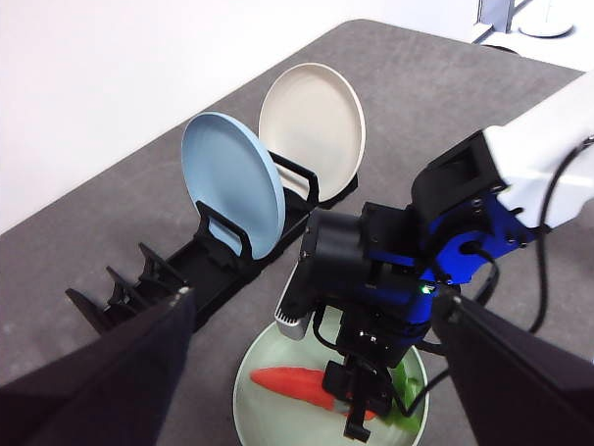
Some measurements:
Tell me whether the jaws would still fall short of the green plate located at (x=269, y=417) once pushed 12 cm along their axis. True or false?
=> true
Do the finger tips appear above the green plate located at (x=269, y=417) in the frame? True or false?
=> True.
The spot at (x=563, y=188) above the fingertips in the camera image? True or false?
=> True.
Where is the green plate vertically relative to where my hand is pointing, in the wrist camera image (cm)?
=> That's 29.6 cm down, gripper frame.
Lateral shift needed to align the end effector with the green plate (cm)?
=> Estimate: 4.7 cm to the left.
